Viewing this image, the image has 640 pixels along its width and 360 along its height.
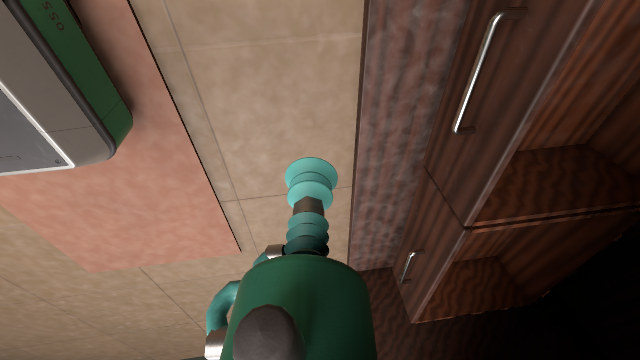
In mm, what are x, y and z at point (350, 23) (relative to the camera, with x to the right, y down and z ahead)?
(75, -387, 654)

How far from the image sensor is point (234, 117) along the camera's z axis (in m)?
0.785

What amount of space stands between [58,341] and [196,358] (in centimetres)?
95.3

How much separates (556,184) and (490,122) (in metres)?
0.369

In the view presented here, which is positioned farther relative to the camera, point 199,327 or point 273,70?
point 199,327

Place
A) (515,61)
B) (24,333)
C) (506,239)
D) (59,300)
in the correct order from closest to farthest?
1. (515,61)
2. (506,239)
3. (59,300)
4. (24,333)

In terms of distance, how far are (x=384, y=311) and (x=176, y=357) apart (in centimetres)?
198.8

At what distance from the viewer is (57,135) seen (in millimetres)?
505

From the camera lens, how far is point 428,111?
2.348 feet

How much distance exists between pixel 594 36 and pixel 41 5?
1089 millimetres

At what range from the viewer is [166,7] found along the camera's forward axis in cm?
58.5

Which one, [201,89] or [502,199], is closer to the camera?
[502,199]

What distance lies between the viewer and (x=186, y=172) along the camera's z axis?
88.6cm

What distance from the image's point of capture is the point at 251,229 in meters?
1.156

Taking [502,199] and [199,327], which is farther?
[199,327]

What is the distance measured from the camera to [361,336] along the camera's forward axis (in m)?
0.061

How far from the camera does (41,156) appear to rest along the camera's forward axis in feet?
1.700

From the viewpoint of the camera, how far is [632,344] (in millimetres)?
917

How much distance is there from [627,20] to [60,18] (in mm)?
1143

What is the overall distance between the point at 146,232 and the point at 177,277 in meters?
0.400

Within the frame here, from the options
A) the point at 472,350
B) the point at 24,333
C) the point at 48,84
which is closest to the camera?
the point at 48,84

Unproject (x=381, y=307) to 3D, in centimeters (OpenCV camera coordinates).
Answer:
(27.1, 56.2, 116.5)

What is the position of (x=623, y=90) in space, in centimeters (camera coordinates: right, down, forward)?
(78.4, -23.1, 68.3)
